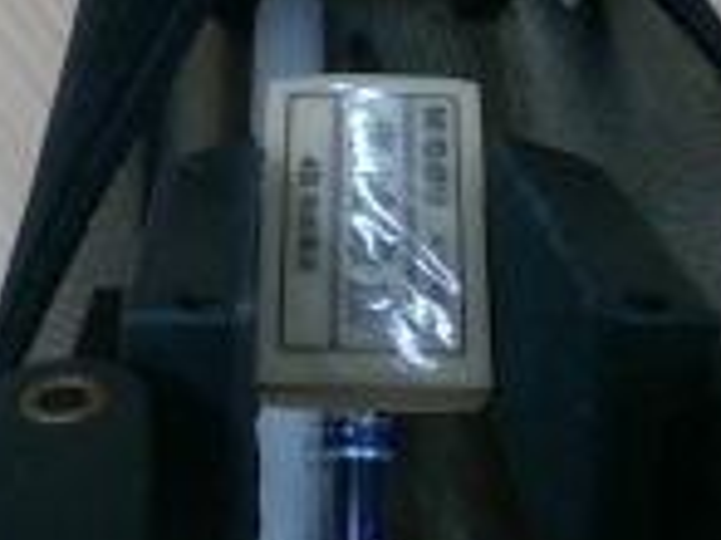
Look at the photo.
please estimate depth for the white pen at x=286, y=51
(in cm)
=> 18.3 centimeters
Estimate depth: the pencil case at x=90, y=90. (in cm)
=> 11.8 centimeters
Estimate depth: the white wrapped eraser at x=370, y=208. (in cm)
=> 11.3 centimeters
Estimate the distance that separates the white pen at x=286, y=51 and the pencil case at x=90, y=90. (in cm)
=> 7.0 centimeters
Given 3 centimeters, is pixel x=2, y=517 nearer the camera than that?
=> no
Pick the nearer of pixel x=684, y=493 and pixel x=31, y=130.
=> pixel x=684, y=493
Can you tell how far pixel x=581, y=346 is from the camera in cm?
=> 8.0 centimeters
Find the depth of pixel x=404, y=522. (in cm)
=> 17.4 centimeters
